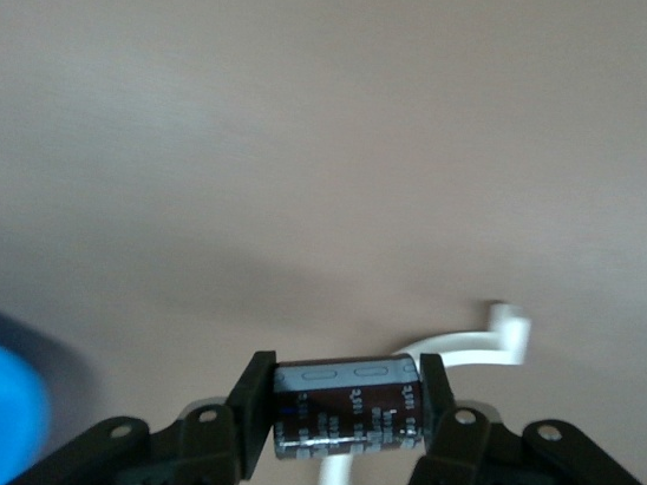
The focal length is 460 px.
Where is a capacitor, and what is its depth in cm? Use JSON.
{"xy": [357, 406], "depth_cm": 13.8}
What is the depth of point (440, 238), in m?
0.253
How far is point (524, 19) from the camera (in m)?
0.249
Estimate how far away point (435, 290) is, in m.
0.254
